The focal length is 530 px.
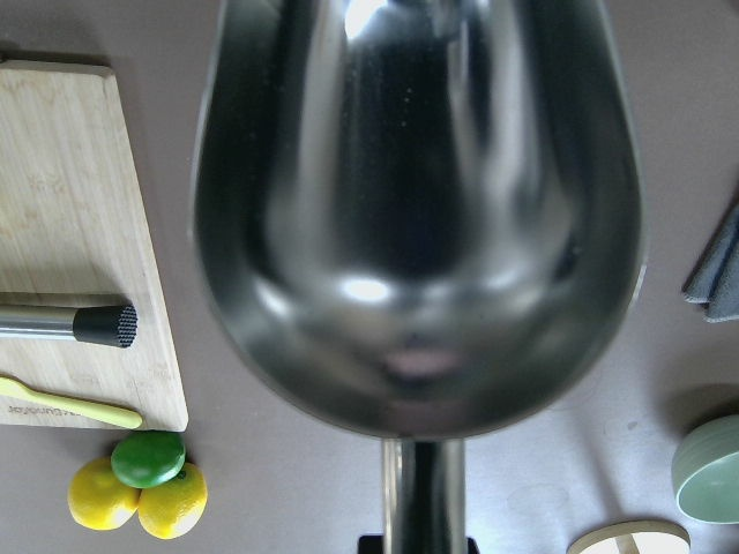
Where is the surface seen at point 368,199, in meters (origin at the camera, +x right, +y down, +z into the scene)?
(-0.001, -0.019, 0.135)

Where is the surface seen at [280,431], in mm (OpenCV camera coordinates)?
(-89, 152, 521)

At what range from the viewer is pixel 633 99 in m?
0.32

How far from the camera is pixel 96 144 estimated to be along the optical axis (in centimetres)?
32.2

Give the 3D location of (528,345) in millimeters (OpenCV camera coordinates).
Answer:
(39, 18, 133)

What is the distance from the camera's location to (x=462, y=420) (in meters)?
0.12

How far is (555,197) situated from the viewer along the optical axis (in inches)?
5.67

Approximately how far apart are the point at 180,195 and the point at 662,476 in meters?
0.56

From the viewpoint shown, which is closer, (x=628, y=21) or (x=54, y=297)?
(x=628, y=21)

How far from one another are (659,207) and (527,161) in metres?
0.28

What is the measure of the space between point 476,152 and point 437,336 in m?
0.05

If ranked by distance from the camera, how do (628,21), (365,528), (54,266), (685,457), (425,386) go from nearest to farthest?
(425,386), (628,21), (54,266), (685,457), (365,528)

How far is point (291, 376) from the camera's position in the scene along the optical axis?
0.429ft

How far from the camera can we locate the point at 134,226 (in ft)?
1.18

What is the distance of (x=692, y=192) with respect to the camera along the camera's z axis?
36.2 cm

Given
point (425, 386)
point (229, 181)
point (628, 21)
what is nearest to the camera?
point (425, 386)

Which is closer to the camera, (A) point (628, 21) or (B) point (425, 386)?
(B) point (425, 386)

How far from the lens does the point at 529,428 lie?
1.710ft

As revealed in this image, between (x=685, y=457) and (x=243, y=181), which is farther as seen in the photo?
(x=685, y=457)

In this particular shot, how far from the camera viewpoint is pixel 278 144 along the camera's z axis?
141 mm

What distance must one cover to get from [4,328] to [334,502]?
38.2cm

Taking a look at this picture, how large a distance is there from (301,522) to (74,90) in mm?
521

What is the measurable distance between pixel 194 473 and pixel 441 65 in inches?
20.03
